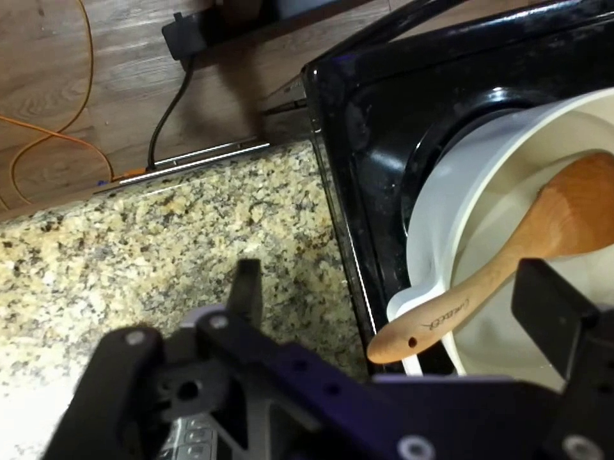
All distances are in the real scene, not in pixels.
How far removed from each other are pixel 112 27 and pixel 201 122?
303 millimetres

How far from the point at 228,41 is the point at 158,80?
8.32 inches

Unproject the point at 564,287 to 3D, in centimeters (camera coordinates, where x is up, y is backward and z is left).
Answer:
(-1.7, -13.4, -7.3)

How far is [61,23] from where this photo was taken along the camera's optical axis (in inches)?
44.11

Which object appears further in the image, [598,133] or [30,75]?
[30,75]

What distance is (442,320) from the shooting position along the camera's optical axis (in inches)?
10.36

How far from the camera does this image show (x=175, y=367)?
11.0cm

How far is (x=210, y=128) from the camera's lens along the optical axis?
1221 millimetres

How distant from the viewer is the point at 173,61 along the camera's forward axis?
1175 mm

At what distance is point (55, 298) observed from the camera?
0.424 meters

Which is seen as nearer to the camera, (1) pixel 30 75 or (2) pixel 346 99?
(2) pixel 346 99

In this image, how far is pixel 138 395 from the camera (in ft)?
0.300

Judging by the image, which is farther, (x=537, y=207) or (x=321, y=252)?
(x=321, y=252)

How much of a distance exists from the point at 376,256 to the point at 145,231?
0.208 meters

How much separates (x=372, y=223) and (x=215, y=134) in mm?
909

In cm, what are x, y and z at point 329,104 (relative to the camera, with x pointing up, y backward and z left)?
(9.8, -36.7, -1.7)

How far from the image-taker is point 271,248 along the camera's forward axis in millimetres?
447

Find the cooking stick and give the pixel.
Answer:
(486,278)
